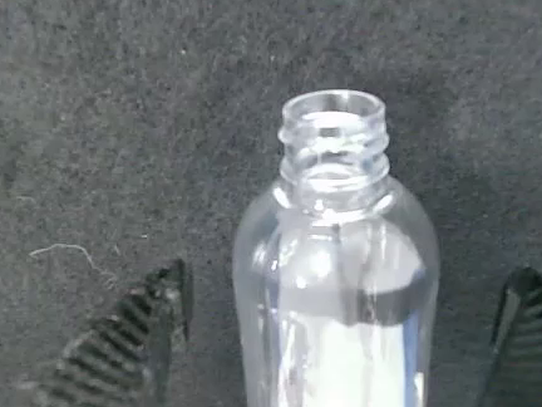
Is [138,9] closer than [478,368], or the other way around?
[138,9]

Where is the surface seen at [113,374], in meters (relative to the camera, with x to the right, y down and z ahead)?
(-0.027, 0.029, 0.096)

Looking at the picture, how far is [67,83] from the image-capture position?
0.125 meters

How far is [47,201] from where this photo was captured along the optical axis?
138mm

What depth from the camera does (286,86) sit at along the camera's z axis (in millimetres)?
123

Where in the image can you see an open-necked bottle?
(339, 323)

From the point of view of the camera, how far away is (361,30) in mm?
118

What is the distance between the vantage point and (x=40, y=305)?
151 mm

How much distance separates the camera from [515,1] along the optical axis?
0.114 metres

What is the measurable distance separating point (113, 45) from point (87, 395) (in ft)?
0.234

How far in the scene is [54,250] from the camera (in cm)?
14.3

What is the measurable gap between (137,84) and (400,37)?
0.057 m

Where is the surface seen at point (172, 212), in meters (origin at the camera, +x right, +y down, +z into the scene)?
(-0.024, 0.002, 0.137)

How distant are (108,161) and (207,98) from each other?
2.8cm

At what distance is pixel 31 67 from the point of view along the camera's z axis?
0.124 m

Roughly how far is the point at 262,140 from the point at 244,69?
1.6 centimetres
